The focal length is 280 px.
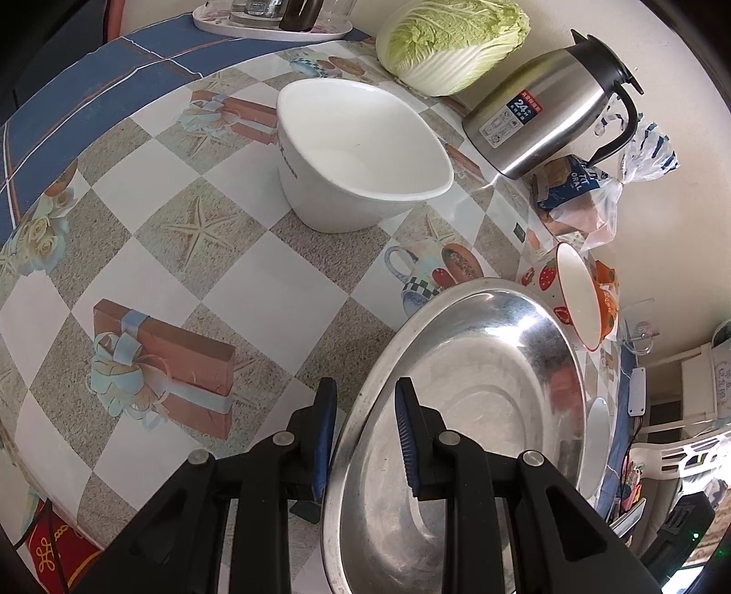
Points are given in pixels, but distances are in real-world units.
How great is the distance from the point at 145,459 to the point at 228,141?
0.217 metres

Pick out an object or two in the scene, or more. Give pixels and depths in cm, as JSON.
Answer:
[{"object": "white bowl", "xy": [360, 151], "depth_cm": 20.7}]

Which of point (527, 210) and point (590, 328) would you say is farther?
point (527, 210)

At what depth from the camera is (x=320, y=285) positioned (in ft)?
0.558

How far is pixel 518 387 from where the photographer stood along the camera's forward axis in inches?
7.38

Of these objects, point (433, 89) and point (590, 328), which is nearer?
point (590, 328)

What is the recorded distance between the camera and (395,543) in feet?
0.404

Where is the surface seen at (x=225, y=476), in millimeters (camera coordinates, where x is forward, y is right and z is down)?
(63, -40, 47)

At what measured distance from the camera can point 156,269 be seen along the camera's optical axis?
0.415 feet

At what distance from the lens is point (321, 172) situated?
0.115 metres

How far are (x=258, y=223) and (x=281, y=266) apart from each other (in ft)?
0.108

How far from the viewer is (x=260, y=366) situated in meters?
0.143

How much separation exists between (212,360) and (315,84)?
17.9 centimetres

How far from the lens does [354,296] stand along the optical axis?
0.179m

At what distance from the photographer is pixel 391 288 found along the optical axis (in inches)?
7.57

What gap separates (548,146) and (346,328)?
14.49 inches

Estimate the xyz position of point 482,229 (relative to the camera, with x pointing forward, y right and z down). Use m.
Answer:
(0.261, 0.121, -0.087)

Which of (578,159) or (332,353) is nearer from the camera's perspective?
(332,353)
